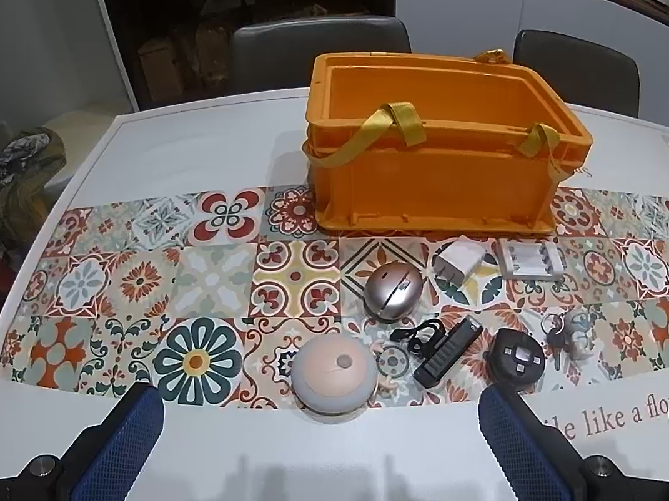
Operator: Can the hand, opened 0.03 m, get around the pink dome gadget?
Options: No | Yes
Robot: No
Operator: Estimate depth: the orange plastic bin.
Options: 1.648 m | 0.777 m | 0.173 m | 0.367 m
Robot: 0.367 m
